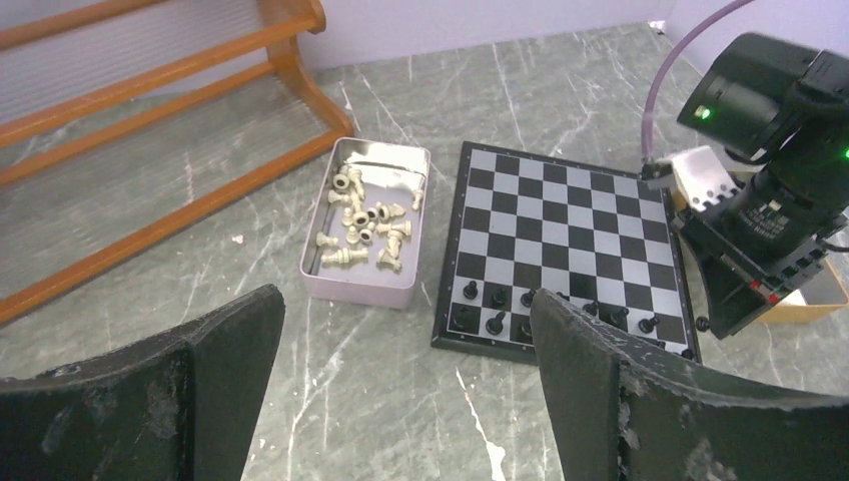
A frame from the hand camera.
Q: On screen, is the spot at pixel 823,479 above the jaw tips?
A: no
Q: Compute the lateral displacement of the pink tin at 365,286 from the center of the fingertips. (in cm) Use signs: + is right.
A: -5.2
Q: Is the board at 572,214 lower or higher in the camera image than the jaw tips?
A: higher
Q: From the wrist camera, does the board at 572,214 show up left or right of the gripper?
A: right
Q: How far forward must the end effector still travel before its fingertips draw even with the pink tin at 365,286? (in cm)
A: 15.5
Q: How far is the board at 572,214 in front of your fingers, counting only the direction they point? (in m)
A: 0.283
